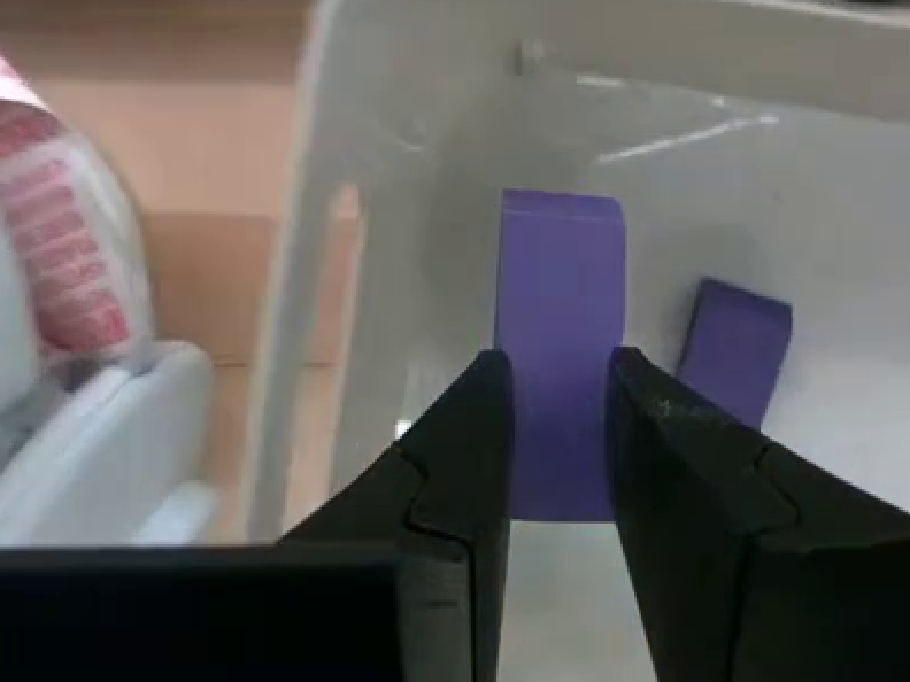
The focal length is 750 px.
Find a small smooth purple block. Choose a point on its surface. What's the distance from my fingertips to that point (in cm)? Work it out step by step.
Where the fingertips would meet: pixel (572, 390), depth ≈ 10.9 cm
Small smooth purple block: pixel (561, 230), depth ≈ 11.5 cm
Ahead = object depth − fingertip depth = 11.5 − 10.9 = 0.6 cm
Right of the fingertips ≈ -0.1 cm
Down from the fingertips ≈ -2.3 cm
Total distance = √(ahead² + right² + down²) = √(0.6² + (-0.1)² + (-2.3)²) = 2.4 cm
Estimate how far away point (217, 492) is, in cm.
15.0
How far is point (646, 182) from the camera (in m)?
0.163
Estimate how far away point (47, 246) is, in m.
0.117
